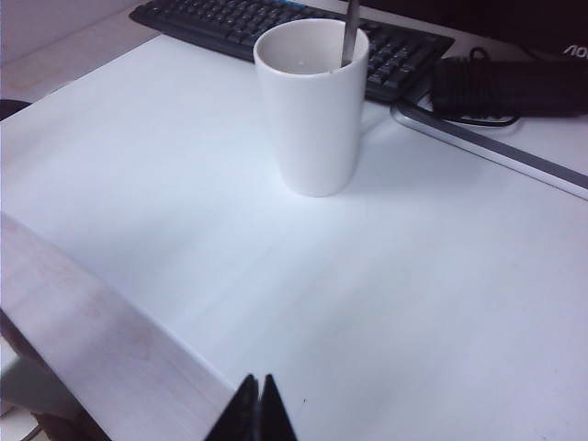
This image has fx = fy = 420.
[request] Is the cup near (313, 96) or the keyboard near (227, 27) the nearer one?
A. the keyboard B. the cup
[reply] B
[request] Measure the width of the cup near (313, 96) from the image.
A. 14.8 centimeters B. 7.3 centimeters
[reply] B
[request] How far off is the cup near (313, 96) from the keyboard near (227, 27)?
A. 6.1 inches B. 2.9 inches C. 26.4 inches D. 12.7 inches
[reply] D
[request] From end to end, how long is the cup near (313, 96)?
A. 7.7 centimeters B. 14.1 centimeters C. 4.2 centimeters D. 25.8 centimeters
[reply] B
